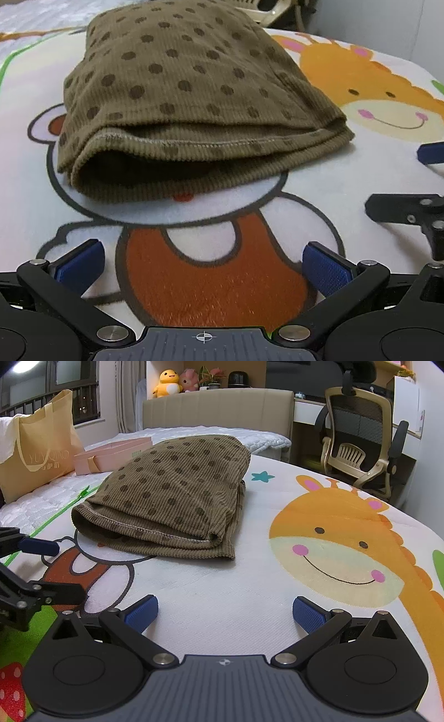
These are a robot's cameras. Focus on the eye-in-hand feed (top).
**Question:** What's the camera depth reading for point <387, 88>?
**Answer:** about 373 mm

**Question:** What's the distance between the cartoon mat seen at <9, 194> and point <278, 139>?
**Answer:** about 195 mm

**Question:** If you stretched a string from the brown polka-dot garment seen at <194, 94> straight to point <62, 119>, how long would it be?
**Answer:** about 135 mm

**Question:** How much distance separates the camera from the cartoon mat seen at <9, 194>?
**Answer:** about 172 mm

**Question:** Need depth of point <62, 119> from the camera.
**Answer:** about 247 mm

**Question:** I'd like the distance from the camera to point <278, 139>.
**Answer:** about 223 mm

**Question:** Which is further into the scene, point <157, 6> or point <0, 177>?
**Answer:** point <157, 6>

